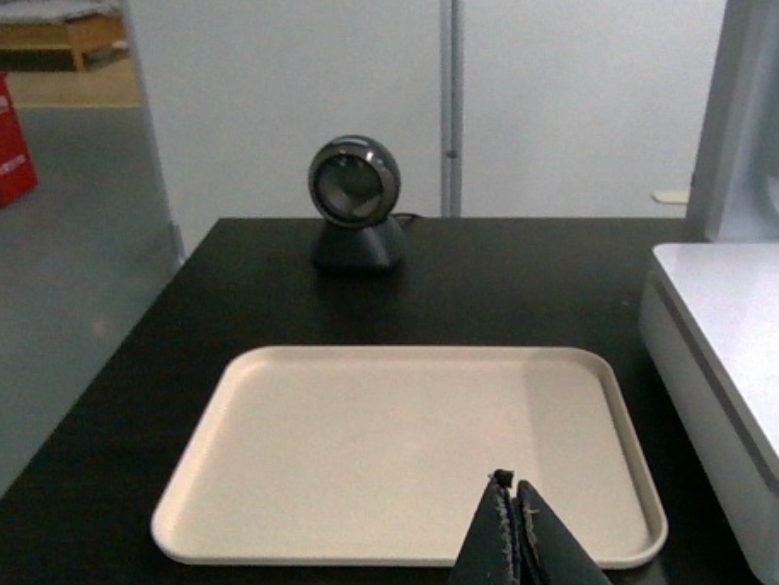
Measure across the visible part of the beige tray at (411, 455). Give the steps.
Actual size ≈ 30.2 cm
Endpoints: (185, 454), (644, 458)
Size in pixels = √((644 - 185)² + (458 - 454)²) = 459 px
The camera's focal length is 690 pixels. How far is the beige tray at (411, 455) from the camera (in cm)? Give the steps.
Depth = focal length × actual size / size in pixels = 690 × 30.2 / 459 = 45.4 cm
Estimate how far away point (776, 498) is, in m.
0.337
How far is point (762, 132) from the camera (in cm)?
58.0
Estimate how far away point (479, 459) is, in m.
0.463
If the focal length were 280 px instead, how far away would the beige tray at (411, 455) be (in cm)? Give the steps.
Depth = focal length × actual size / size in pixels = 280 × 30.2 / 459 = 18.4 cm
